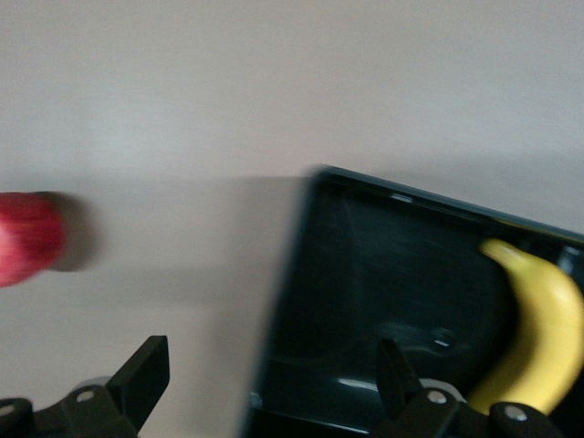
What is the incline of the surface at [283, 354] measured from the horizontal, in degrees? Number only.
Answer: 0
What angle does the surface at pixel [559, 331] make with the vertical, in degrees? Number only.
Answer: 75
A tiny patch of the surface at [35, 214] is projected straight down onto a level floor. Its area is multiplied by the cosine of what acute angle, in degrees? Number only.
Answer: 88
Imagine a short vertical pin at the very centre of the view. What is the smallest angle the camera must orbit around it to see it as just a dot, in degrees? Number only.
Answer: 10
